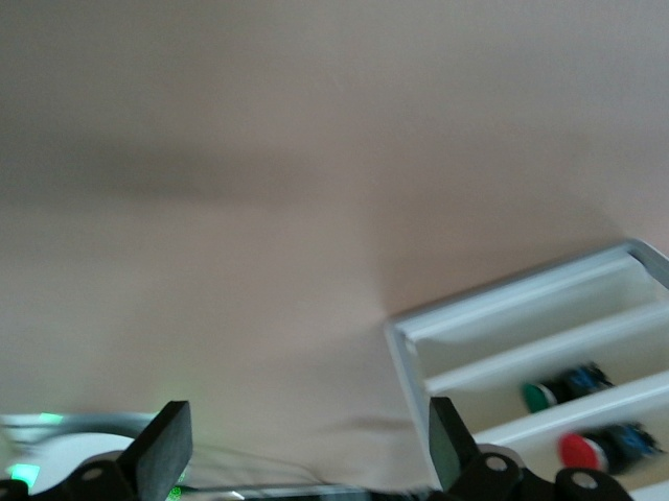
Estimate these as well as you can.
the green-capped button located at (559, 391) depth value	0.405 metres
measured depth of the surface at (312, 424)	0.577 metres
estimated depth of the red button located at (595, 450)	0.343 metres
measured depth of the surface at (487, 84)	0.304 metres
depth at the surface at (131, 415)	0.505 metres
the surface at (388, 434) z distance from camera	0.629 metres
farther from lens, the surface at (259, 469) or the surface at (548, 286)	the surface at (259, 469)
